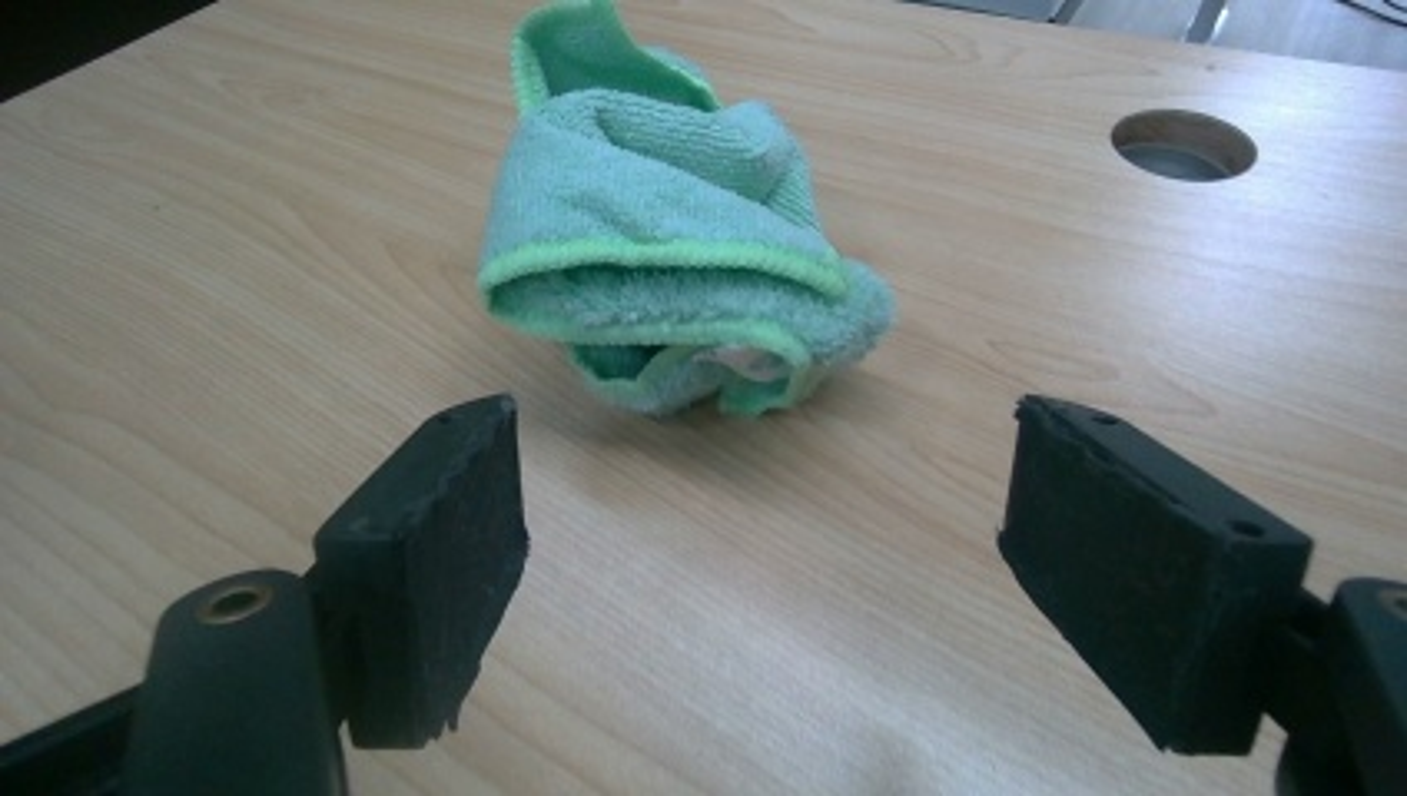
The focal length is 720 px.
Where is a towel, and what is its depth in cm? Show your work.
Pixel: (662, 263)
Endpoints: (519, 125), (835, 368)
Span in the image = √((835 − 519)² + (368 − 125)²) = 399 px
Real span ≈ 10.0 cm
Distance = focal length × real span ÷ span in the image = 720 × 10.0 ÷ 399 = 18.0 cm
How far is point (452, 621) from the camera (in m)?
0.076
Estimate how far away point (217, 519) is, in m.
0.205
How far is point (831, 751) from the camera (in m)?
0.153
